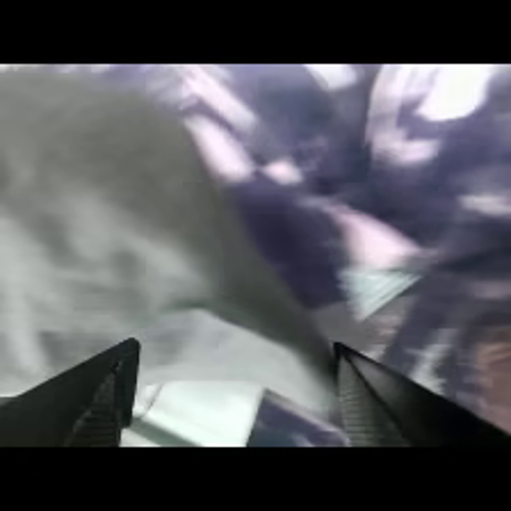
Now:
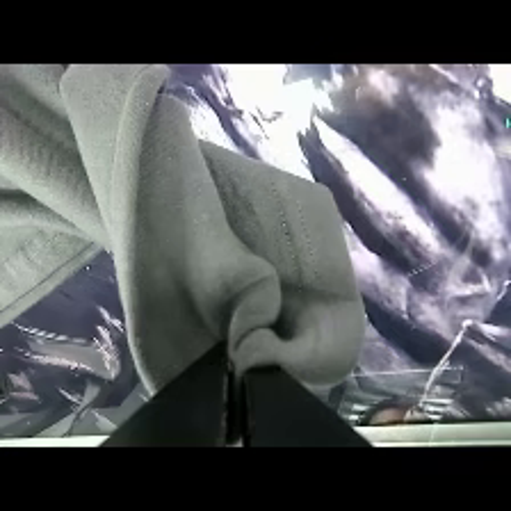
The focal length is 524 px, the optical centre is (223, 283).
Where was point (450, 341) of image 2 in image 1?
out of view
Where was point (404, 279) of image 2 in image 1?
out of view
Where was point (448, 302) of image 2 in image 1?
out of view
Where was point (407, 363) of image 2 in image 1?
out of view
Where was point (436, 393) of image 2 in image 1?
out of view
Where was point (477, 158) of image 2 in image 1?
out of view
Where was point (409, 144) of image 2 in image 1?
out of view
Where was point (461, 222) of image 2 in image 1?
out of view
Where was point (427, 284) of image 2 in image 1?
out of view
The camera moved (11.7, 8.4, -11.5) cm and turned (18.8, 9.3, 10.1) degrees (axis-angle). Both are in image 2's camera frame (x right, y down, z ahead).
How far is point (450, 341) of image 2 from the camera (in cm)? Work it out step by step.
Match in image 1: out of view, so can't triangulate
Depth: about 22.5 cm
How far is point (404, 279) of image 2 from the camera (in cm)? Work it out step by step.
Match in image 1: out of view, so can't triangulate
Depth: about 21.9 cm
